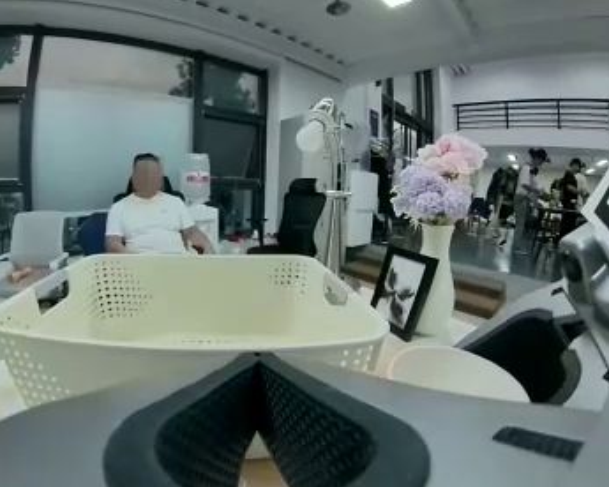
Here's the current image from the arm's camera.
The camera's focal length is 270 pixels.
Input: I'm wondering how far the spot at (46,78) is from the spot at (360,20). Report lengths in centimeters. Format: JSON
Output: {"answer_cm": 317.1}
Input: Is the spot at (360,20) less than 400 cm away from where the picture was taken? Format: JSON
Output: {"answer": true}
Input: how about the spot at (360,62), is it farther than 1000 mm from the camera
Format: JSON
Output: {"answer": true}
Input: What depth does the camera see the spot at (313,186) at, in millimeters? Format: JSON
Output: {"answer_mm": 2526}
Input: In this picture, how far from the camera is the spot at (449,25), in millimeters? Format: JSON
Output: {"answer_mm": 2233}
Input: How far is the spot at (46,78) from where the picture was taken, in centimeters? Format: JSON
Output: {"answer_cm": 142.3}
